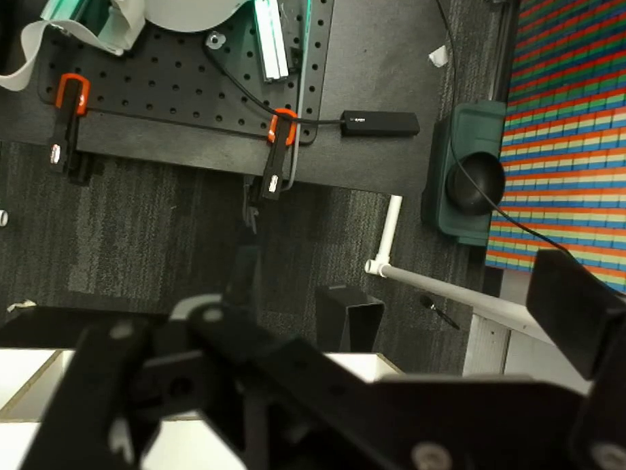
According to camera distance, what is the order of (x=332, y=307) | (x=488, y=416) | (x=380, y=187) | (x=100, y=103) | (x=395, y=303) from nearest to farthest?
(x=488, y=416)
(x=100, y=103)
(x=380, y=187)
(x=332, y=307)
(x=395, y=303)

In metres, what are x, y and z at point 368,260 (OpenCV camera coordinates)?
(0.178, 0.081, 1.607)

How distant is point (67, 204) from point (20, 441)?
0.922 meters

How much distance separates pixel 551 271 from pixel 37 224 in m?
1.489

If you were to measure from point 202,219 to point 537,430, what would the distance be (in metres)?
1.435

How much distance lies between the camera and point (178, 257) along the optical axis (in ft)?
4.775

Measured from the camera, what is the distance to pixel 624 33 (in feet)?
4.003

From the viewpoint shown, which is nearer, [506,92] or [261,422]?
[261,422]

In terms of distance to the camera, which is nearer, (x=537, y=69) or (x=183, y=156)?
(x=183, y=156)

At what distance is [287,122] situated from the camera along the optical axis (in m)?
0.595

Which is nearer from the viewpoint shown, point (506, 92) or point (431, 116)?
point (431, 116)

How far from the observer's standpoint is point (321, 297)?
4.866 feet

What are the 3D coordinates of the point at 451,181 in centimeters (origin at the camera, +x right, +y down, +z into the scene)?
(44.1, -17.1, 160.4)

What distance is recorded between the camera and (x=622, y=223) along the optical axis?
1.177 m

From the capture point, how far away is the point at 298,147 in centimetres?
61.0

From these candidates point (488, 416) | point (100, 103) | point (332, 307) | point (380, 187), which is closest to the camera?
point (488, 416)

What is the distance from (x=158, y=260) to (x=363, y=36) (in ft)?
3.335

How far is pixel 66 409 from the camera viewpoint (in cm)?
8.3

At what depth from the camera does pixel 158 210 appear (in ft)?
4.738

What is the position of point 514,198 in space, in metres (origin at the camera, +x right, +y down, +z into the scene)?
(0.625, -0.112, 1.571)

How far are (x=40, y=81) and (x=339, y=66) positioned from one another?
13.57 inches

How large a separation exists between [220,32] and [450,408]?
0.576 meters

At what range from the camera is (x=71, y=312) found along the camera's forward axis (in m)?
1.402
